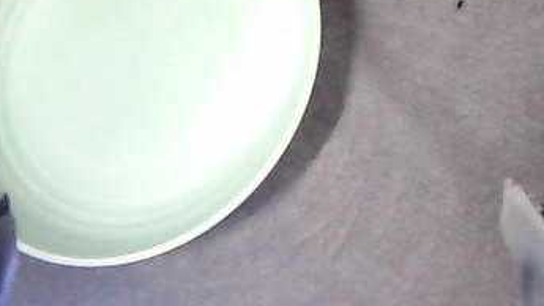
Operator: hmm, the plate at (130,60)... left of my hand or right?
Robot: Left.
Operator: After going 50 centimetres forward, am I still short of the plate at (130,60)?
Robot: No.
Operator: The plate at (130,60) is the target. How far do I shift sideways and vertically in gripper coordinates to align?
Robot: Left: 6.7 centimetres, down: 4.7 centimetres.
